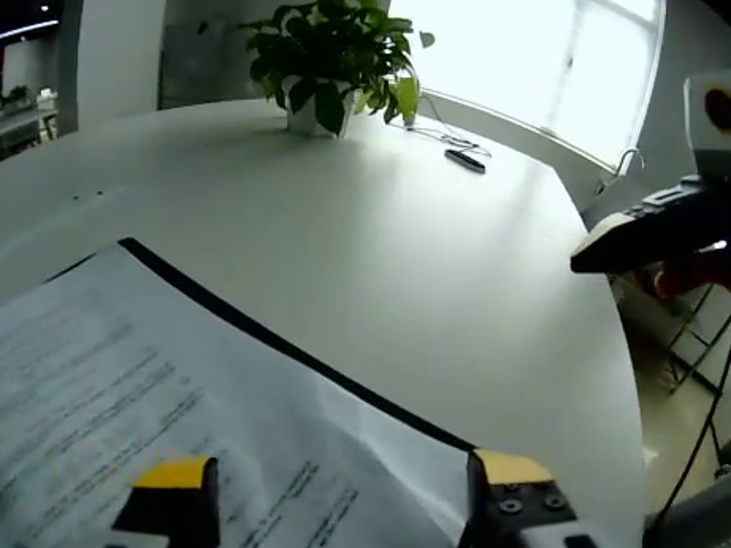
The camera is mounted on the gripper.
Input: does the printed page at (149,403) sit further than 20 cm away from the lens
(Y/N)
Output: N
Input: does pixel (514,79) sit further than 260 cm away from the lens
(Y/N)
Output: N
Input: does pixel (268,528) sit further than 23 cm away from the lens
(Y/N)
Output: N
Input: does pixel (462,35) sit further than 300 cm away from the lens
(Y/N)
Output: N
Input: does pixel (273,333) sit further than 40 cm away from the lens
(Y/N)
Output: N
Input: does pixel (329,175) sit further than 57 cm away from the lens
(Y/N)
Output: N
